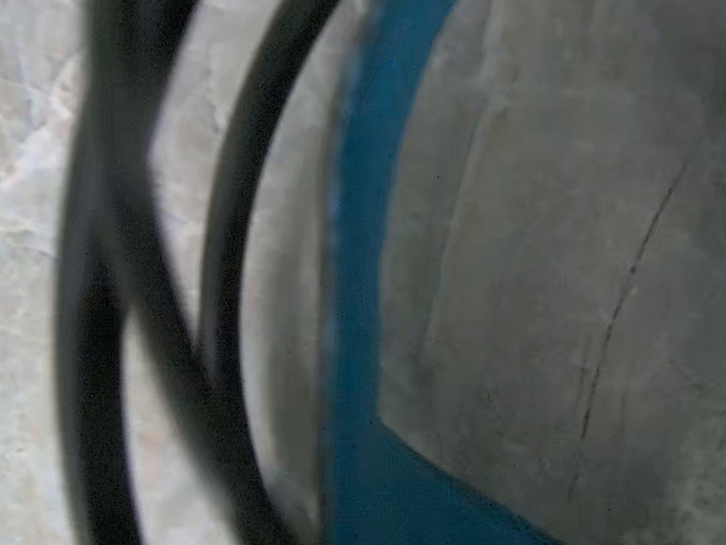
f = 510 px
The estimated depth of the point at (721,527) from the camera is 83 millimetres.
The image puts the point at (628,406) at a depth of 87 millimetres.
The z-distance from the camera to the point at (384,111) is 96 millimetres.
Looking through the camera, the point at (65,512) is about 111 millimetres away.
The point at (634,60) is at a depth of 86 millimetres.
